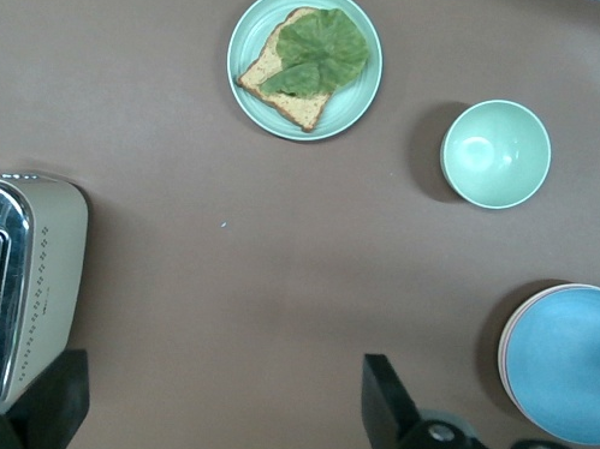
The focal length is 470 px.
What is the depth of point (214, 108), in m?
0.625
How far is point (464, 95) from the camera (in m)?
0.627
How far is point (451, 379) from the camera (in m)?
0.637
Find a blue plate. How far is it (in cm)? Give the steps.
Position in the image: (570, 347)
Edges: (570, 287), (570, 441)
Span in the image = 441 - 287 = 154 px
Actual span ≈ 20.3 cm
Distance = focal length · actual span / span in the image = 470 · 20.3 / 154 = 62.0 cm
